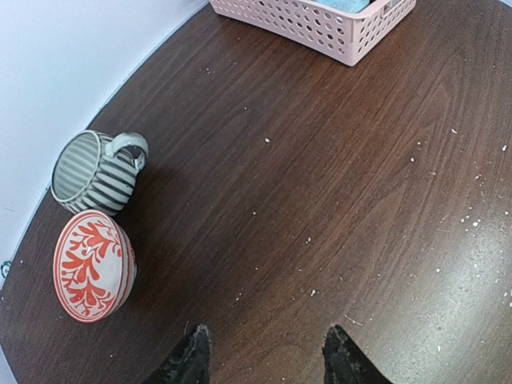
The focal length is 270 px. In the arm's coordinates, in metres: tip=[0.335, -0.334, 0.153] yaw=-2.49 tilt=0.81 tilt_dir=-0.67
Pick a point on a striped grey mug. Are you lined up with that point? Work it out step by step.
Striped grey mug: at (97, 170)
Where the gripper would land if it went straight down: (304, 314)
Offset right in the picture: about -0.187 m
Offset up in the picture: about 0.125 m
Picture right, in the arm's axes = (cos(yaw), sin(yaw)) = (cos(-2.49), sin(-2.49)) = (-0.795, -0.606)
Picture up, in the arm's axes = (-sin(yaw), cos(yaw)) = (0.606, -0.795)
Move = offset right * picture right + offset up * picture up = -0.187 * (-0.795, -0.606) + 0.125 * (0.606, -0.795) = (0.224, 0.014) m
Goal = tip + move = (0.335, -0.334) + (0.224, 0.014) = (0.559, -0.320) m
Distance to move = sqrt(0.224^2 + 0.014^2) = 0.224 m
Lined up (within 0.02 m)? 0.224 >= 0.02, so no
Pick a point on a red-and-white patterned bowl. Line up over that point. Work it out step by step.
Red-and-white patterned bowl: at (94, 268)
Where the gripper would land if it went straight down: (304, 314)
Offset right in the picture: about -0.234 m
Offset up in the picture: about 0.033 m
Picture right, in the arm's axes = (cos(yaw), sin(yaw)) = (cos(-2.49), sin(-2.49)) = (-0.795, -0.606)
Picture up, in the arm's axes = (-sin(yaw), cos(yaw)) = (0.606, -0.795)
Move = offset right * picture right + offset up * picture up = -0.234 * (-0.795, -0.606) + 0.033 * (0.606, -0.795) = (0.206, 0.116) m
Goal = tip + move = (0.335, -0.334) + (0.206, 0.116) = (0.541, -0.218) m
Distance to move = sqrt(0.206^2 + 0.116^2) = 0.236 m
Lined up already (within 0.02 m)? 0.236 >= 0.02, so no
